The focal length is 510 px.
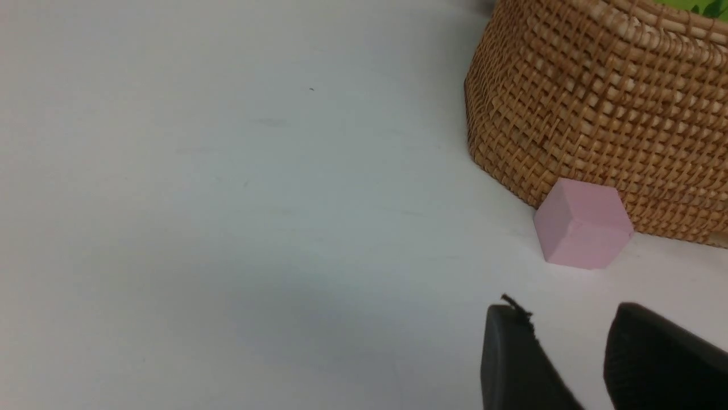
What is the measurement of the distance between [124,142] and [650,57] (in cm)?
27.3

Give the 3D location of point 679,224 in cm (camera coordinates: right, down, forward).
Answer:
(19.4, 0.8, 32.0)

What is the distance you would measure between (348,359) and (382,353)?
1.6 cm

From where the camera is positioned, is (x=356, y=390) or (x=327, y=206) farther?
(x=327, y=206)

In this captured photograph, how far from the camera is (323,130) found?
1.079ft

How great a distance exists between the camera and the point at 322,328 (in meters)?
0.232

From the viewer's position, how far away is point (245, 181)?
0.282 metres

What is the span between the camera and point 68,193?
0.251 meters

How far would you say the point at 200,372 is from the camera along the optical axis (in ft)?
0.676

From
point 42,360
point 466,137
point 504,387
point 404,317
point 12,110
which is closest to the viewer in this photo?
point 504,387

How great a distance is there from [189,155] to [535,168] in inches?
7.85

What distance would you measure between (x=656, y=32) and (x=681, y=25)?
12mm

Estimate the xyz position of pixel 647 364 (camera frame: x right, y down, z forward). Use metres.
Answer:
(0.055, 0.030, 0.102)

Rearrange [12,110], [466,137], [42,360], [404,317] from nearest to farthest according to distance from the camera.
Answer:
[42,360], [404,317], [12,110], [466,137]

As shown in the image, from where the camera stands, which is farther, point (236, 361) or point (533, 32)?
point (533, 32)

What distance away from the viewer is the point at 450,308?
0.255 m

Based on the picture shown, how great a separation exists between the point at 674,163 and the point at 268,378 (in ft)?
0.798

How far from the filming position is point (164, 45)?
35.3cm

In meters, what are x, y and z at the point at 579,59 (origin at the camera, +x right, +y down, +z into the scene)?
(0.109, -0.078, 0.265)

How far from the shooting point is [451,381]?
0.228 metres

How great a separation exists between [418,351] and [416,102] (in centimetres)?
20.1

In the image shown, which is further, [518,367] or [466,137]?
[466,137]

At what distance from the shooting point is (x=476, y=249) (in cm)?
28.7
